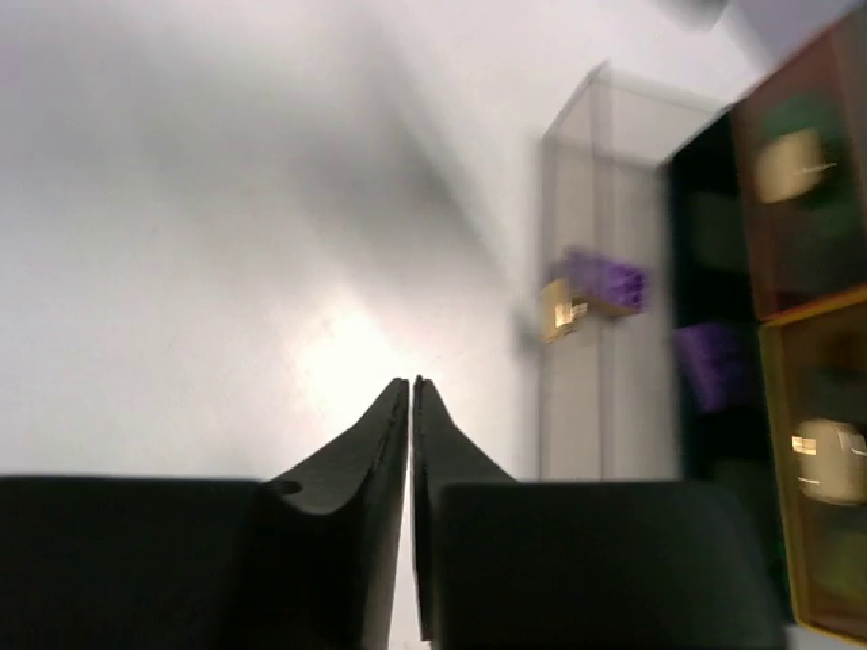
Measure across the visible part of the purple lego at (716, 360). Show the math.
Actual size: about 5.9 cm
Edges: (704, 323), (732, 405)
Size in the image = sqrt((732 - 704)^2 + (405 - 323)^2) = 87 px
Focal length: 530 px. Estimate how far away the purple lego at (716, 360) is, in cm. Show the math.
Distance = focal length * actual size / size in the image = 530 * 5.9 / 87 = 35.9 cm
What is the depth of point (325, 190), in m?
0.352
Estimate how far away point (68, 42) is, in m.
0.331
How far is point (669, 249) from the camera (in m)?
0.415
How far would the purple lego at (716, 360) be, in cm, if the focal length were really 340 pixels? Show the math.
Distance = focal length * actual size / size in the image = 340 * 5.9 / 87 = 23.1 cm
